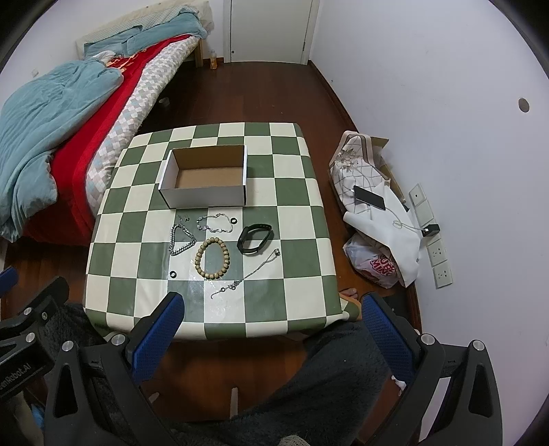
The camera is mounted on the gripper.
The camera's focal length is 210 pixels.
- 3D distance between the spot at (408, 280) and the spot at (285, 96): 58.8 in.
- the spot at (337, 99) vs the spot at (316, 167) depth delta: 10.3 in.
- camera depth of the spot at (230, 345): 27.4 in.
